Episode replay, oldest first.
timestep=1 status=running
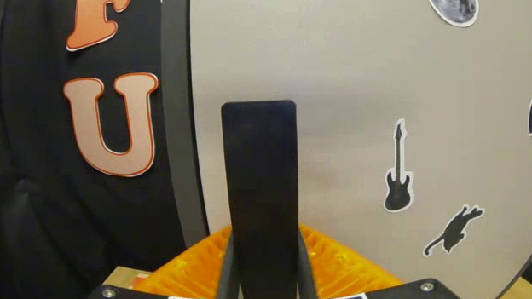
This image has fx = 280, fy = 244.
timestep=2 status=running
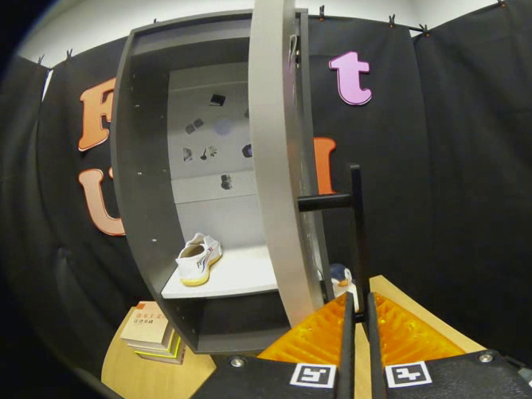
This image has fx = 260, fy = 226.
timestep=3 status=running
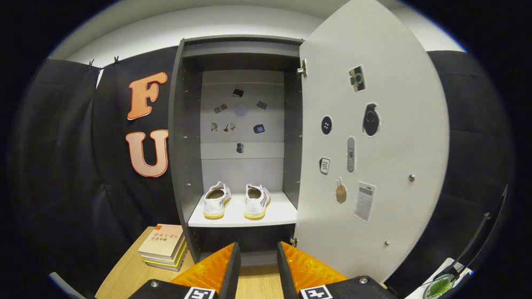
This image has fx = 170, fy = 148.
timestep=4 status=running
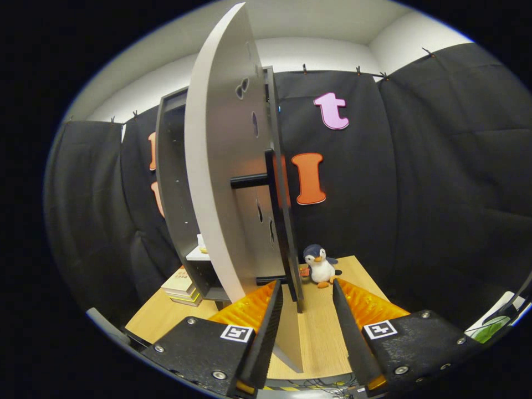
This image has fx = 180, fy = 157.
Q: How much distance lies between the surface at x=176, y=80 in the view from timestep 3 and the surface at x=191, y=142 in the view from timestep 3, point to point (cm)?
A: 25.0 cm.
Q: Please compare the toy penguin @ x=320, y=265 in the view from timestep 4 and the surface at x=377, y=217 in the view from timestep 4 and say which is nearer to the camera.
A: The toy penguin @ x=320, y=265 in the view from timestep 4.
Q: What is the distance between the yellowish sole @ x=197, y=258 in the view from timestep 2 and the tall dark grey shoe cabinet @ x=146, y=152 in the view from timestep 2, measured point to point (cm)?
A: 28.6 cm.
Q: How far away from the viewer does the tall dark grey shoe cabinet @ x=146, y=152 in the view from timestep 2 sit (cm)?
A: 55.6 cm.
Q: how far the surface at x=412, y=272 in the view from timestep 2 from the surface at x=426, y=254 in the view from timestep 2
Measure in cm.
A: 11.9 cm.
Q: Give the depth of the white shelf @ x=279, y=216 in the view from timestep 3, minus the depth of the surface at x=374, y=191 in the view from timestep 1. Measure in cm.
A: 32.0 cm.
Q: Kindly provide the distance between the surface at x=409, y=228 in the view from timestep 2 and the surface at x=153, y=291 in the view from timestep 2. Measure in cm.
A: 102.8 cm.
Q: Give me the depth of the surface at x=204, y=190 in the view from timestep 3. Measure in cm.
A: 69.6 cm.
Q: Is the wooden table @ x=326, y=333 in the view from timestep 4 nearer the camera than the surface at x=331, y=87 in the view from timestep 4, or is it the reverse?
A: The wooden table @ x=326, y=333 in the view from timestep 4.
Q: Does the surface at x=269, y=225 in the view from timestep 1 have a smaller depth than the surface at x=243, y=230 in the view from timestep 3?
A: Yes.
